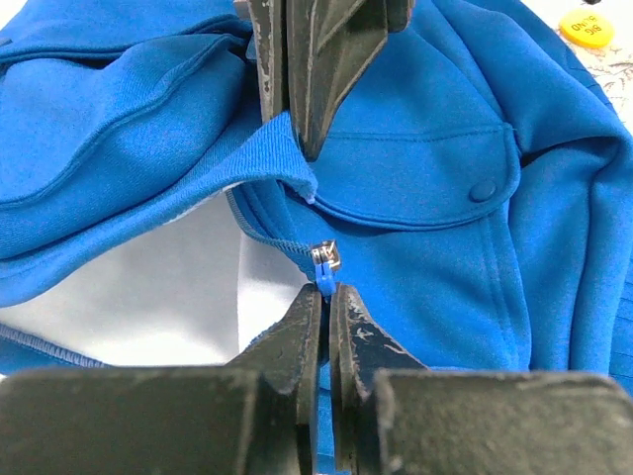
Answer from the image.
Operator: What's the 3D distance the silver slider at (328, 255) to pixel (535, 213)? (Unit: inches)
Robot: Around 6.7 in.
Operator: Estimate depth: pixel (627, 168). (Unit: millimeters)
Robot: Around 229 mm.
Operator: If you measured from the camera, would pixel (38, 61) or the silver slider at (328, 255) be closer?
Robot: The silver slider at (328, 255).
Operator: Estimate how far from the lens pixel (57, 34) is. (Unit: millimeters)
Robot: Around 216 mm.
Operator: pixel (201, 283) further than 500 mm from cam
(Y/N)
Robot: N.
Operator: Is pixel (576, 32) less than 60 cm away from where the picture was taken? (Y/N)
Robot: Y.
